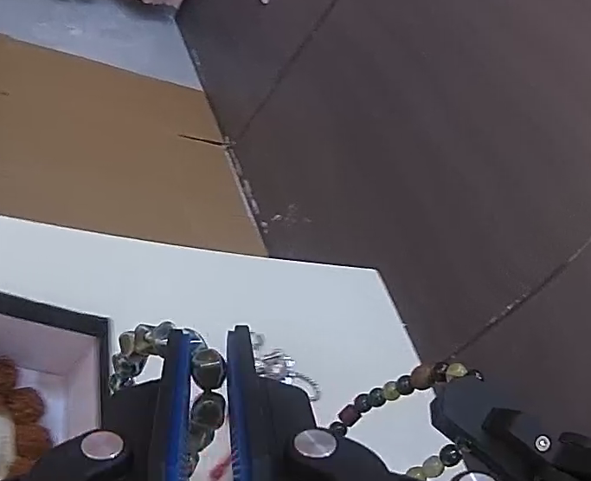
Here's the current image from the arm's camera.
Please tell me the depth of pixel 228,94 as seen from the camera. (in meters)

roughly 1.362 m

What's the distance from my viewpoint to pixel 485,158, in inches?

roughly 31.0 in

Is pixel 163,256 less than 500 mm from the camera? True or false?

true

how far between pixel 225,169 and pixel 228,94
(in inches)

roughly 9.2 in

